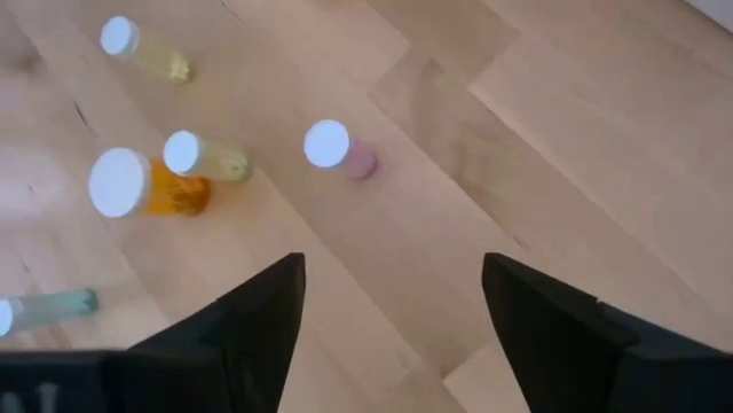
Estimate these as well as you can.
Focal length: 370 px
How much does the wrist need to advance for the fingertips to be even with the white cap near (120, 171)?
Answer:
12.8 cm from the fingertips.
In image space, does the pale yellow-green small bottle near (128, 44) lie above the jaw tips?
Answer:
Yes.
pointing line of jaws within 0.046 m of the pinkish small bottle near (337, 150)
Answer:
Yes.
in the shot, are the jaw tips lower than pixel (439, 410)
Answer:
No.
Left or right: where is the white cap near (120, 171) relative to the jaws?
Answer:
Looks like left.
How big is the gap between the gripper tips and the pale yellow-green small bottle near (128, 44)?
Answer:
I'd put it at 25.2 cm.
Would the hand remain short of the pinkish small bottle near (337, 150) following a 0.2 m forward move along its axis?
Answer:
No.
